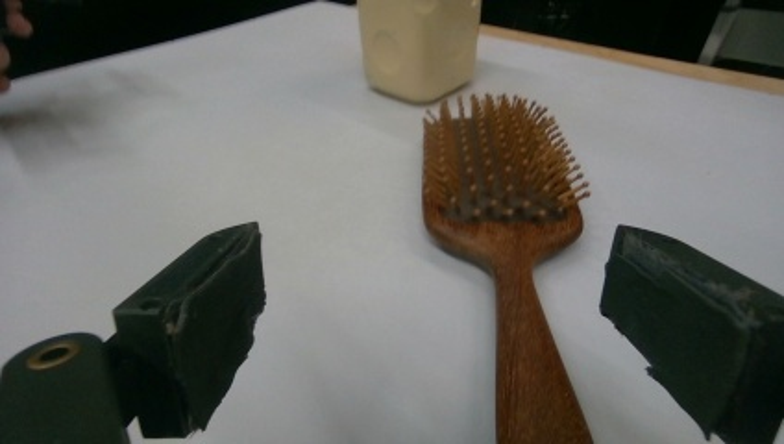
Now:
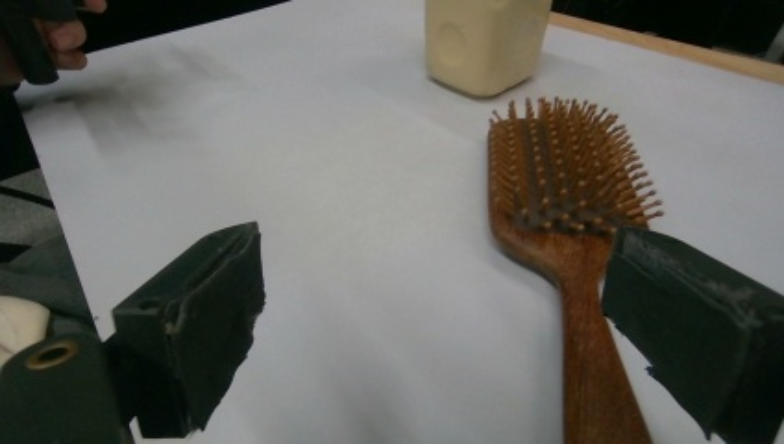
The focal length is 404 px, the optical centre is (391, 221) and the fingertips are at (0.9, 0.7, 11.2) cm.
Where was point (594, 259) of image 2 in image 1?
[526, 244]
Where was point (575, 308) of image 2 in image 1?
[508, 293]
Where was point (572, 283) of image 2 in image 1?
[504, 269]
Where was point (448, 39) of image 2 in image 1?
[383, 47]
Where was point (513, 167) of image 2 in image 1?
[441, 159]
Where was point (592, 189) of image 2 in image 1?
[520, 175]
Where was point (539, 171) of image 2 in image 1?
[466, 160]
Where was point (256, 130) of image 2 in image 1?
[192, 143]
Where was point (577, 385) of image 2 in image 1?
[509, 369]
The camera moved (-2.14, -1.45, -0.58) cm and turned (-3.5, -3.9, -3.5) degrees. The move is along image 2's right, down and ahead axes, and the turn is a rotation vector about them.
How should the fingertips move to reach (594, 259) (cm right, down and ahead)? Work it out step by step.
Match in image 1: (526, 244)
Lens distortion: small
With the camera's turn undone = (526, 244) rotated by (3.5, 3.9, 3.5) degrees = (556, 229)
Parallax in x = 556 - 594 = -38 px
Pixels from centre = 556 - 391 = 165 px
Depth = (focal length × move right - pixels from centre × move ahead) / parallax = (404 × (-2.14) - 165 × (-0.58)) / (-38) = (-864.56 - (-95.7)) / (-38) = -768.86 / (-38) = 20.2 cm
Right of the camera = (x - centre x) × depth / focal length = (594 - 391) × 20.2 / 404 = 10.1 cm
Down from the camera = (y - centre y) × depth / focal length = (259 - 221) × 20.2 / 404 = 1.9 cm
Offset = (right, down, depth) - fingertips = (10.1, 1.9, 20.2) - (0.9, 0.7, 11.2) = (9.2, 1.2, 9.0) cm
Between the fingers? no
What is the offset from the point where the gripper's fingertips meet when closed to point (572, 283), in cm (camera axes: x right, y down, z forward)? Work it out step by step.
Match in image 1: (504, 269)
Lens distortion: small
With the camera's turn undone = (504, 269) rotated by (3.5, 3.9, 3.5) degrees = (531, 253)
Parallax in x = 531 - 572 = -41 px
Pixels from centre = 531 - 391 = 140 px
Depth = (focal length × move right - pixels from centre × move ahead) / parallax = (404 × (-2.14) - 140 × (-0.58)) / (-41) = (-864.56 - (-81.2)) / (-41) = -783.36 / (-41) = 19.1 cm
Right of the camera = (x - centre x) × depth / focal length = (572 - 391) × 19.1 / 404 = 8.6 cm
Down from the camera = (y - centre y) × depth / focal length = (283 - 221) × 19.1 / 404 = 2.9 cm
Offset = (right, down, depth) - fingertips = (8.6, 2.9, 19.1) - (0.9, 0.7, 11.2) = (7.7, 2.2, 7.9) cm
Between the fingers? no
